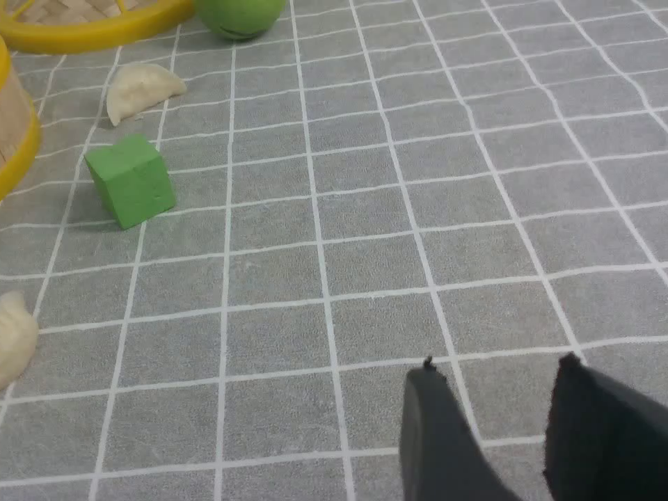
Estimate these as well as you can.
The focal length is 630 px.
Between the green ball and the green cube at (x=128, y=171), which would min() with key set to pixel x return, the green cube at (x=128, y=171) or the green ball?
=> The green cube
Pulling a string tight with the green cube at (x=128, y=171) as the anchor and the green ball as the far end, which way does it stretch in the image, left or right?
=> Right
If the photo were rotated 90 degrees clockwise, which would be further left: the green cube at (x=128, y=171) or the green ball?
=> The green cube
If a radar at the camera scanned the scene, which of the green cube at (x=128, y=171) or the green ball would give the shorter echo delay?
=> The green cube
If the true camera distance of the green ball were mistakenly recorded as the distance of the green cube at (x=128, y=171), would the recorded value for the green cube at (x=128, y=171) be too low or too high?
=> Too high
